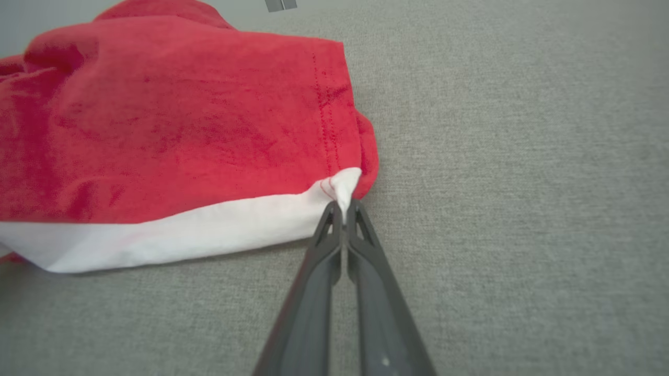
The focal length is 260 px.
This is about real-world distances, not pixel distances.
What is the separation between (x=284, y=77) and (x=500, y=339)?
5.77 inches

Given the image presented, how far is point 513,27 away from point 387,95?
12.5 centimetres

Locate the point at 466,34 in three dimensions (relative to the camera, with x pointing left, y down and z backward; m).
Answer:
(-0.102, -0.118, -0.196)

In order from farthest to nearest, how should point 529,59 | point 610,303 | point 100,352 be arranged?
point 529,59 → point 100,352 → point 610,303

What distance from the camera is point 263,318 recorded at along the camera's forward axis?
0.10 meters

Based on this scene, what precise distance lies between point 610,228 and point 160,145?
0.695 feet

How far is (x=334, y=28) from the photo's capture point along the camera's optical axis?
240 mm

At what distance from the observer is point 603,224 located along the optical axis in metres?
0.10

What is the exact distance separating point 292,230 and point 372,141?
0.06 meters

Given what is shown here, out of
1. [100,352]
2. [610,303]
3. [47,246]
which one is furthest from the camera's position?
[47,246]

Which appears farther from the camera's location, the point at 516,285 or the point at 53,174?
the point at 53,174

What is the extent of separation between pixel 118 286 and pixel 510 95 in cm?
23.3

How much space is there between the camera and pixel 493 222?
10.7 cm

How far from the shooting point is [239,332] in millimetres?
104

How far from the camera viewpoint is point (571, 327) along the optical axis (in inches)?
3.32

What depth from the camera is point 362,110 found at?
0.522ft

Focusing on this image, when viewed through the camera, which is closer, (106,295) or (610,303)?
(610,303)

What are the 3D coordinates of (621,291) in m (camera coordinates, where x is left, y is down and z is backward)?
(-0.102, 0.037, -0.086)

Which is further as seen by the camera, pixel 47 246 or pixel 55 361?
pixel 47 246

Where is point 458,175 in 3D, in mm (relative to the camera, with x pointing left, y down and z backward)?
(-59, -5, -122)

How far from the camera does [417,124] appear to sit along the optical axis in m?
0.14

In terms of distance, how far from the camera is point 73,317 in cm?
12.1
